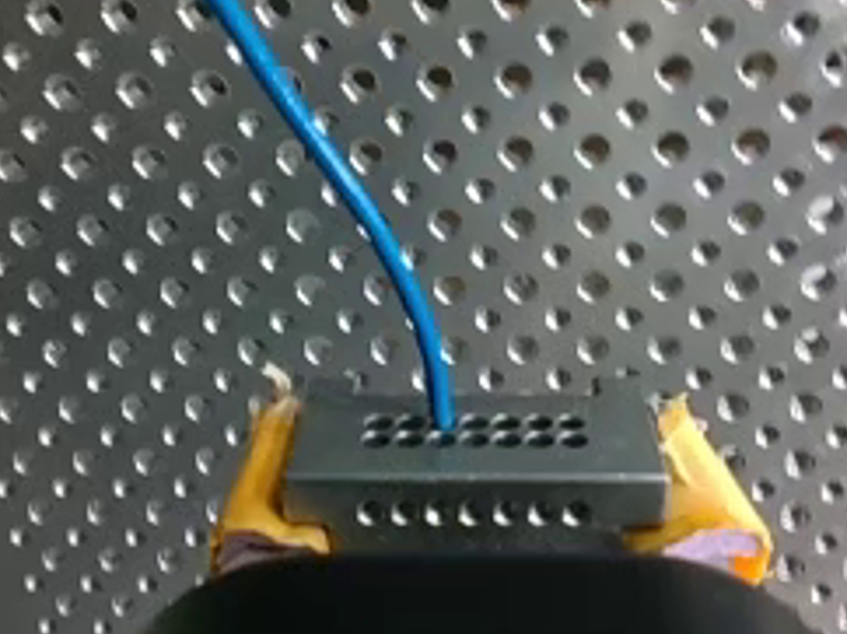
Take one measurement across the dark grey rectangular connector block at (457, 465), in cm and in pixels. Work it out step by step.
Actual span: about 4.0 cm
Opposite edges: (288, 465), (663, 465)
Apparent span = 663 - 288 = 375 px
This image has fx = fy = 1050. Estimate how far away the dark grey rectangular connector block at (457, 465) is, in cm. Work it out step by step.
Distance from the camera = focal length * actual span / apparent span = 1050 * 4.0 / 375 = 11.2 cm
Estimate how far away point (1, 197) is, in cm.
29.7
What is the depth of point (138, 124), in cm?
28.4
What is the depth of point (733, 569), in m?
0.12
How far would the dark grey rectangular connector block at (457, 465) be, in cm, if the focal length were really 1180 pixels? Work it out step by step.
Distance from the camera = focal length * actual span / apparent span = 1180 * 4.0 / 375 = 12.6 cm
